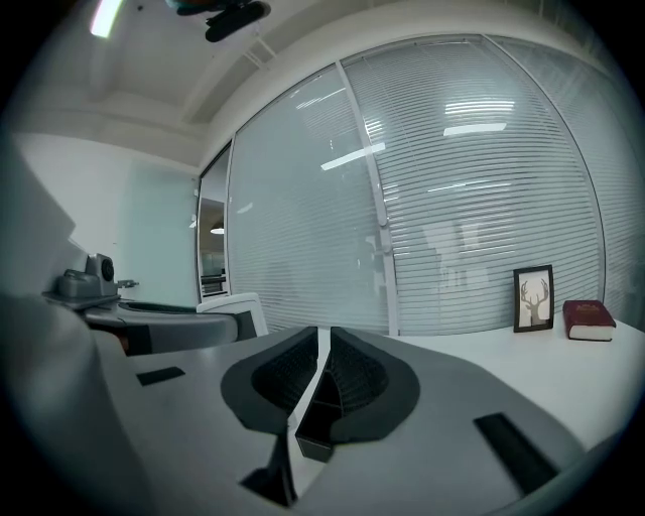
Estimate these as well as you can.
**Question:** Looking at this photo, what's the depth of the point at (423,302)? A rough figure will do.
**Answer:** Approximately 47 cm.

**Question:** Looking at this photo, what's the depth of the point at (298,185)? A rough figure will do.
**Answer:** Approximately 74 cm.

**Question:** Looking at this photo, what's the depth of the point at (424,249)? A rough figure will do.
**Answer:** Approximately 48 cm.

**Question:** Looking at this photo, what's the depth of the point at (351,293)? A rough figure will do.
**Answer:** Approximately 61 cm.

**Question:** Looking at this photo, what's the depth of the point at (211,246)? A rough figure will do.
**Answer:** Approximately 174 cm.

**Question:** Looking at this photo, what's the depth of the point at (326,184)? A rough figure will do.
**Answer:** Approximately 66 cm.

